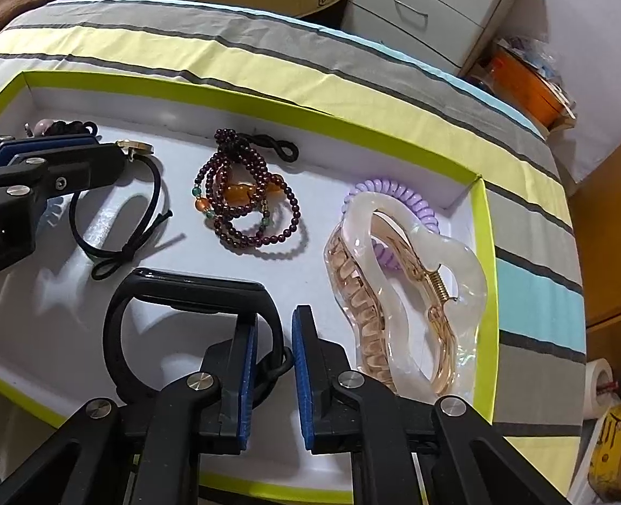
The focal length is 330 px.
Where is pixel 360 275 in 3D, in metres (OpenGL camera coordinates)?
(0.017, -0.008, -0.115)

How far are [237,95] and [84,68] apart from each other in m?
0.141

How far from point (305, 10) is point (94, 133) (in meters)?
0.804

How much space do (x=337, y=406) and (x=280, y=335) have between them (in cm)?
3.9

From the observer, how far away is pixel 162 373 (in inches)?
4.48

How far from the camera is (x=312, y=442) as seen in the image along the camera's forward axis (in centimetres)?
6.8

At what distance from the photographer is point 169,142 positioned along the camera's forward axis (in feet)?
0.507

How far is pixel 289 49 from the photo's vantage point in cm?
21.5

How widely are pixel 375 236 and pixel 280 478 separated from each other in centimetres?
10.5

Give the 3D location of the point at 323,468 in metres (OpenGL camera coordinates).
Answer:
(0.008, -0.087, -0.113)

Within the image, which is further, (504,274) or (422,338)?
(504,274)

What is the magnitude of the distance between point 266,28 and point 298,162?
0.478ft

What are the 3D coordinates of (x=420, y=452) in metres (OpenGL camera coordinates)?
(0.028, -0.049, -0.067)

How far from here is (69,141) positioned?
110mm

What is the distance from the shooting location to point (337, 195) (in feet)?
0.540

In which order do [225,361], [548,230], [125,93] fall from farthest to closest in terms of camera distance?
[548,230] > [125,93] > [225,361]

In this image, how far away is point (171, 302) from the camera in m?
0.098

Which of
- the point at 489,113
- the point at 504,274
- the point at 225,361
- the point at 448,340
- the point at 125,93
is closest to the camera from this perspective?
the point at 225,361

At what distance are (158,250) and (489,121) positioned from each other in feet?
0.874

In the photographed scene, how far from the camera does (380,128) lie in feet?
0.653

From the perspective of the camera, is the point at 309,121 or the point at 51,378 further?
the point at 309,121

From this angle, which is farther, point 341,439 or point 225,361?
point 225,361

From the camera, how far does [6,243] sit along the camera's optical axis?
5.8cm
